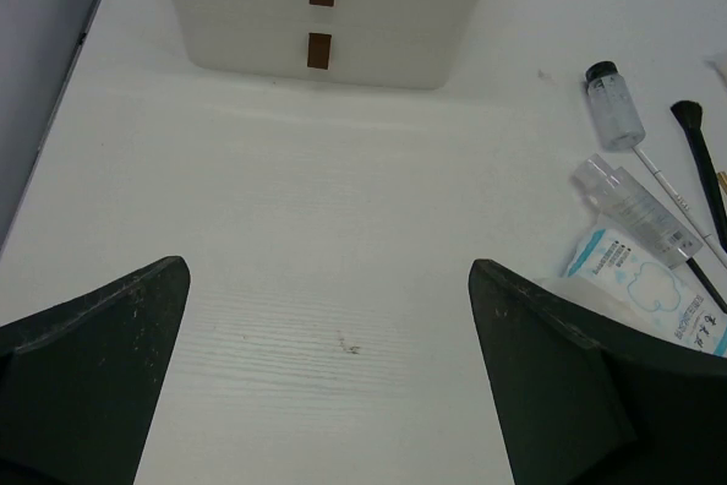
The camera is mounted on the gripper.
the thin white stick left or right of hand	Right
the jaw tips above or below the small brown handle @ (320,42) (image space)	Below
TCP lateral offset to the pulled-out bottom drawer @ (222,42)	Left 11.2 centimeters
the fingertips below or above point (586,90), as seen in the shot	Below
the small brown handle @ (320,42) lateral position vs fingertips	Left 2.0 centimeters
